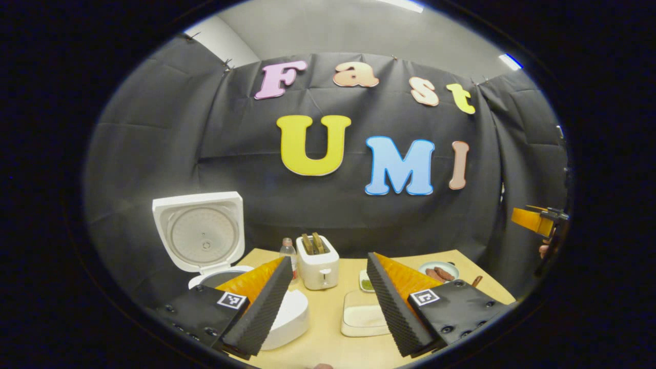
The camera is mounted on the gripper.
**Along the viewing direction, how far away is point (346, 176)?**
30.1 inches.

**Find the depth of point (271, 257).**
30.9 inches.

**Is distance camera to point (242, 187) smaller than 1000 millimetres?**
Yes.

